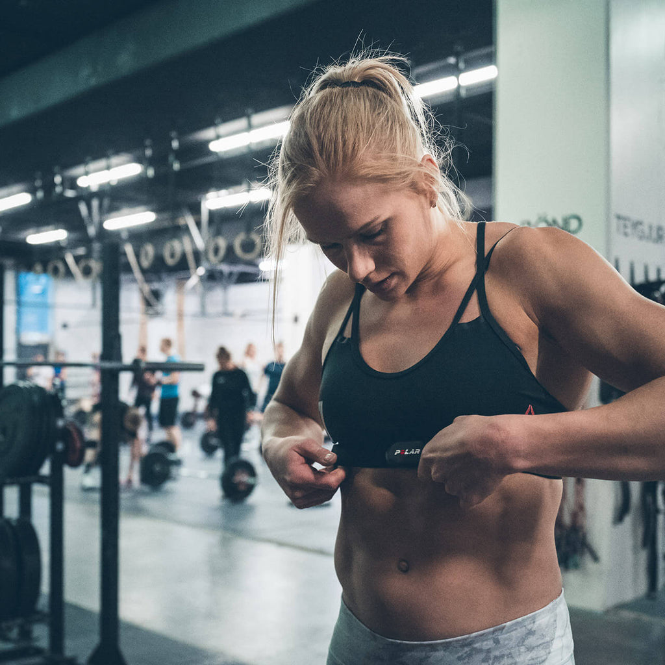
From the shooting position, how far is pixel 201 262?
11.3m

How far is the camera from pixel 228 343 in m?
15.0

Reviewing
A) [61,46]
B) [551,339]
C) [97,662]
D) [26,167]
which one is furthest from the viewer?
[26,167]

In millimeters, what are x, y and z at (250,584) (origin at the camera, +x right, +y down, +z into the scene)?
(-418, 1284, 3518)

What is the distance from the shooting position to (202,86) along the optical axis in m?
5.05

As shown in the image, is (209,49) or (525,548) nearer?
(525,548)

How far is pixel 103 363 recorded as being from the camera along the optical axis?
2.37m

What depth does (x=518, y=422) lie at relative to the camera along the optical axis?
0.64 metres

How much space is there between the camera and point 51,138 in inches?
250

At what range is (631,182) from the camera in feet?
10.3

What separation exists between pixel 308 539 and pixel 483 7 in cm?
329

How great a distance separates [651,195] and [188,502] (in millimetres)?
4117

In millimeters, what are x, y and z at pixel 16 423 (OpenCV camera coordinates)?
(-1181, 341, 2582)

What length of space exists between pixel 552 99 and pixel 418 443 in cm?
282

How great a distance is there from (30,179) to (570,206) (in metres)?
7.29

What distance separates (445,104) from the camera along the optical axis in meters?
5.99

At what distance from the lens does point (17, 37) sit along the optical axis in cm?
500

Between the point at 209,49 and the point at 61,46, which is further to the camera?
the point at 61,46

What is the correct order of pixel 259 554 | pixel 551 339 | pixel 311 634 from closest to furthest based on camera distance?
pixel 551 339, pixel 311 634, pixel 259 554

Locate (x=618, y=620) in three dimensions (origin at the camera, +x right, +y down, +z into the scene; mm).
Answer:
(1224, 1232, 2957)

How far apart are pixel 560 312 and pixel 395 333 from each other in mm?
209

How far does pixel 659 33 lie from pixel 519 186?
3.30 ft

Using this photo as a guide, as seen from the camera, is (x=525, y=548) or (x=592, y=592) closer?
(x=525, y=548)
